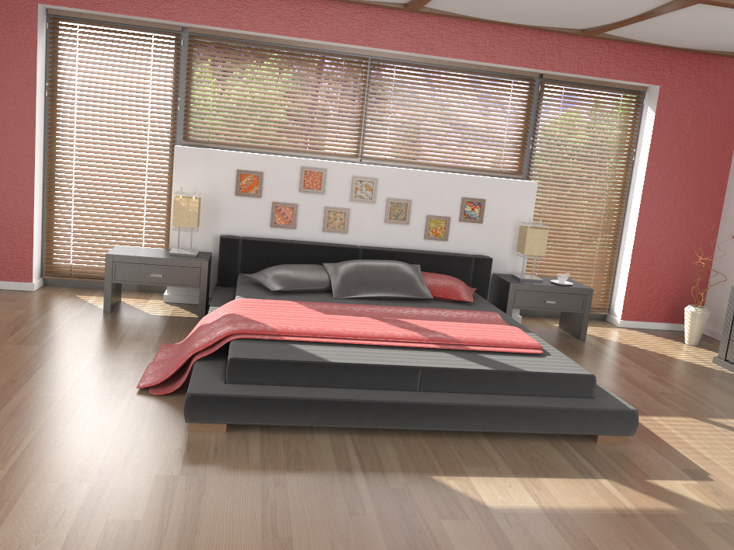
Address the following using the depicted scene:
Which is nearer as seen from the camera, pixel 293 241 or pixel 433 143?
pixel 293 241

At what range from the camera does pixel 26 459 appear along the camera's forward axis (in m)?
2.69

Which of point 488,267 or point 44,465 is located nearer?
point 44,465

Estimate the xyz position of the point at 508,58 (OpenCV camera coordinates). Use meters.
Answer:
(1.14, -1.74, 5.52)

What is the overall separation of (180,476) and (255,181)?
3021mm

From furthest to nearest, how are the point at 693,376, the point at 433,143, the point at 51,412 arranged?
the point at 433,143 > the point at 693,376 > the point at 51,412

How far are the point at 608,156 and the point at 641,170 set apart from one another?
31 cm

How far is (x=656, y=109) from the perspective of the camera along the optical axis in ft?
19.0

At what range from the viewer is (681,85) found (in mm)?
5802

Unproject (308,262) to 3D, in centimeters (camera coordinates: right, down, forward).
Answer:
(-45, -9, 529)

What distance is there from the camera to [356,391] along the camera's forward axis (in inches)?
129

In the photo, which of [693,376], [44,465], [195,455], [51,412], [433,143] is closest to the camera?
[44,465]

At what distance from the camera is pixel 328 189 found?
5400mm

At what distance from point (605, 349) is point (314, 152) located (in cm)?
276

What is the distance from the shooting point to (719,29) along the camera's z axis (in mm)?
4524

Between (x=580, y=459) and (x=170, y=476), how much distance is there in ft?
6.03

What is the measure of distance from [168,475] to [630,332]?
4508mm

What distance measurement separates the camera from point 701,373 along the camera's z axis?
4897 mm

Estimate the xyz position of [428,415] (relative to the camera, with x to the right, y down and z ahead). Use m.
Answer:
(0.29, 0.65, 3.22)

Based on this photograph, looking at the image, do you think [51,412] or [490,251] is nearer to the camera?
[51,412]

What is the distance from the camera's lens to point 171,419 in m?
3.19

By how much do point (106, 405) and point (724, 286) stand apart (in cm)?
516

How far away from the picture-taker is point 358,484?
276cm
